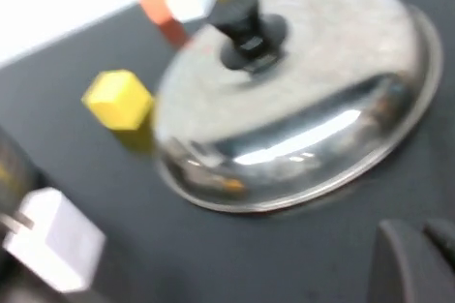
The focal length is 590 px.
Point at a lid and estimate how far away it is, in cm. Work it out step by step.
Pixel: (310, 83)
Edge pixels: (153, 124), (443, 61)
Size in the image = sqrt((443 - 153)^2 + (124 - 61)^2) = 297 px
True size: about 20.4 cm
Depth = focal length * true size / size in the image = 590 * 20.4 / 297 = 40.5 cm
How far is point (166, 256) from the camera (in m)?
0.385
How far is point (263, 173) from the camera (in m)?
0.362
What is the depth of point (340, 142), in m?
0.350
